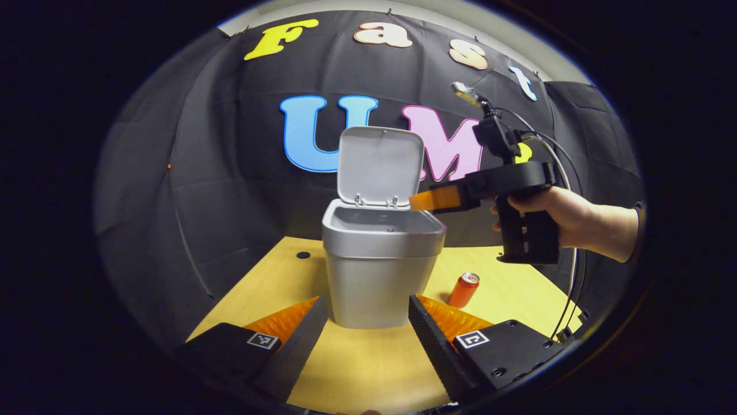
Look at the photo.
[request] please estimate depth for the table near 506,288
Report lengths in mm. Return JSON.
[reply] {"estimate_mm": 477}
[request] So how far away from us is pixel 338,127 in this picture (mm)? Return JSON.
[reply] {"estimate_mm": 533}
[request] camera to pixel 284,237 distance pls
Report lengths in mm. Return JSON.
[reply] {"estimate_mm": 752}
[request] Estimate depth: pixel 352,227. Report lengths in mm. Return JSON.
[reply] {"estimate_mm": 470}
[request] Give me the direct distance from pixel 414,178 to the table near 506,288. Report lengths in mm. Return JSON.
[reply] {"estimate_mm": 570}
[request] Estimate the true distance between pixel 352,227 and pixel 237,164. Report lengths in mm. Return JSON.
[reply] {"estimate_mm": 544}
